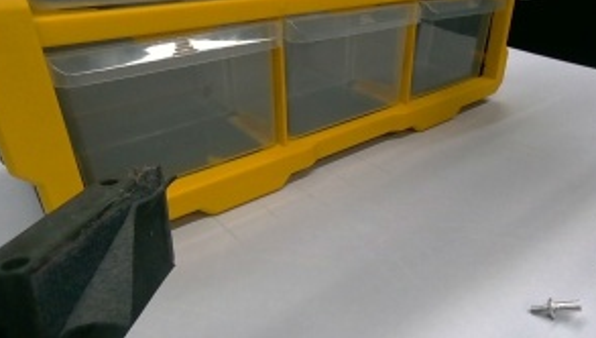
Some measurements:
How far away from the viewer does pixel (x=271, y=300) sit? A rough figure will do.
roughly 8in
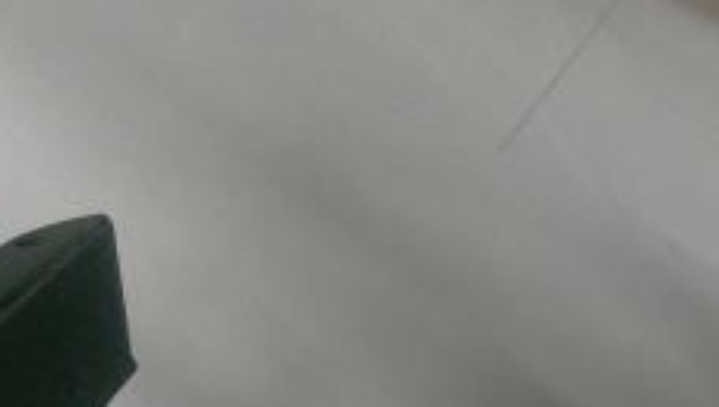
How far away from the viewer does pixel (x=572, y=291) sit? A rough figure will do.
roughly 5in
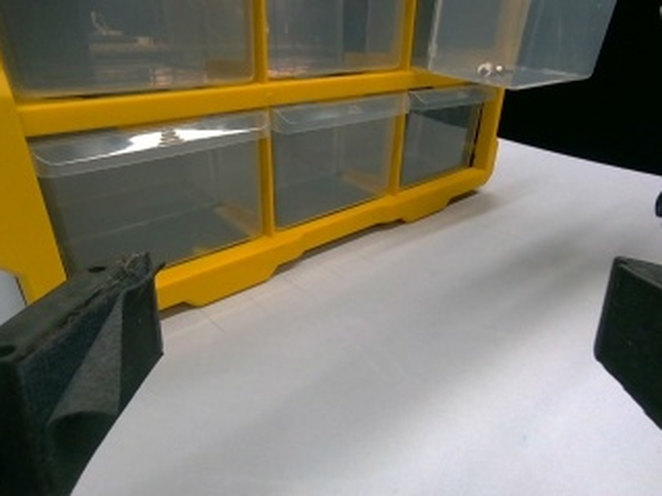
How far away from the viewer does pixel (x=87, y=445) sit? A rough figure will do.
roughly 3in
